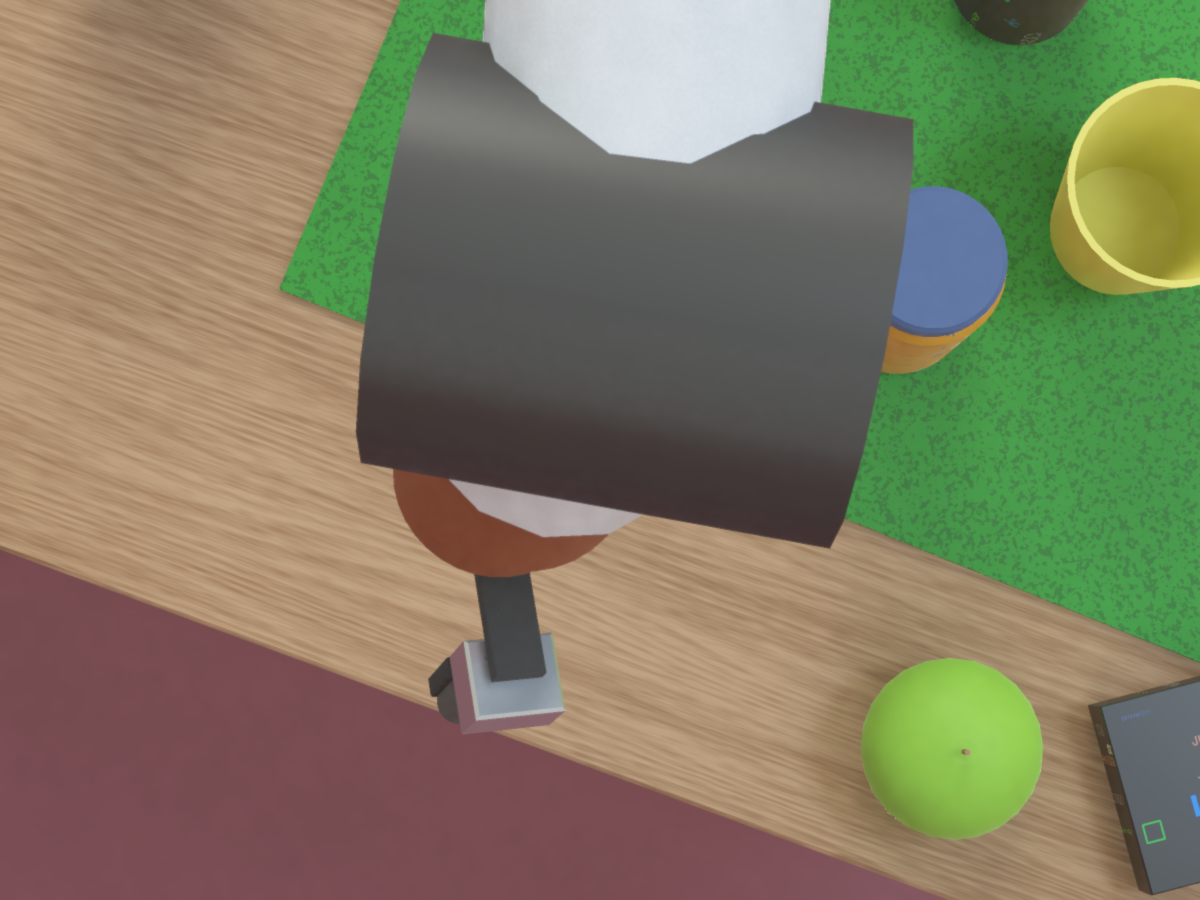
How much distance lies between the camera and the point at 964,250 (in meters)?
1.01

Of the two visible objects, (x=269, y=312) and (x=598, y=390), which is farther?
(x=269, y=312)

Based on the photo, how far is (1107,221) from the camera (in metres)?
1.14

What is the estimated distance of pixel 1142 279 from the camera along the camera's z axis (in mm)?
1026

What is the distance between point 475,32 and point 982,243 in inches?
11.11

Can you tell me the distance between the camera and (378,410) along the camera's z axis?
21.55 inches

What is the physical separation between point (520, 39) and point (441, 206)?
46 millimetres

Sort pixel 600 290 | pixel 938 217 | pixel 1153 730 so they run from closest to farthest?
1. pixel 600 290
2. pixel 938 217
3. pixel 1153 730

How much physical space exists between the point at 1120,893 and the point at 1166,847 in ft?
0.13

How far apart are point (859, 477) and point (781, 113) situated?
0.59 metres

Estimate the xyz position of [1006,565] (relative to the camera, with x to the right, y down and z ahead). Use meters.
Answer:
(0.190, 0.054, 1.127)

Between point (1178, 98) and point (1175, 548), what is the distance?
0.21 meters

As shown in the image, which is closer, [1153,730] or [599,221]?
[599,221]

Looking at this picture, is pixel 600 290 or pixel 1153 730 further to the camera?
pixel 1153 730

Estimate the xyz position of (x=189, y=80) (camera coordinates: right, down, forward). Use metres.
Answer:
(-0.195, -0.176, 1.148)

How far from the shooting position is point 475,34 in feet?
3.76

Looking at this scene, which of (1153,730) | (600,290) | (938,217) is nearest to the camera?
(600,290)

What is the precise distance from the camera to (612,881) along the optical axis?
2.03 metres

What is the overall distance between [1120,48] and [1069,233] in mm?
134

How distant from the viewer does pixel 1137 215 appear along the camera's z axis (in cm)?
113.7

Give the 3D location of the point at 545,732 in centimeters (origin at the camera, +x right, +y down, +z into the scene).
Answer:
(-2.5, 13.1, 112.3)

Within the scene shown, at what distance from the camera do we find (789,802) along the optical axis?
112.0cm

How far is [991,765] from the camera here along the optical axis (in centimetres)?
104.9
